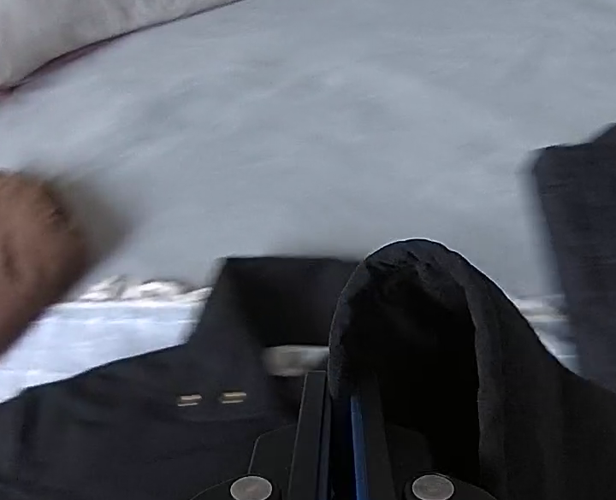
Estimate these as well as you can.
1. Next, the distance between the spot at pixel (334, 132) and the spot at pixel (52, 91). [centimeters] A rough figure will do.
70
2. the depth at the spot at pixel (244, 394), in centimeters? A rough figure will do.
45
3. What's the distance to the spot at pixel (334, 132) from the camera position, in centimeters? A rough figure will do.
77
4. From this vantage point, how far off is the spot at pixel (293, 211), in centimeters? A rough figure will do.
67
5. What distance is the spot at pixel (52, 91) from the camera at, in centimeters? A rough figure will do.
106
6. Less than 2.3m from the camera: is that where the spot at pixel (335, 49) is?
Yes.
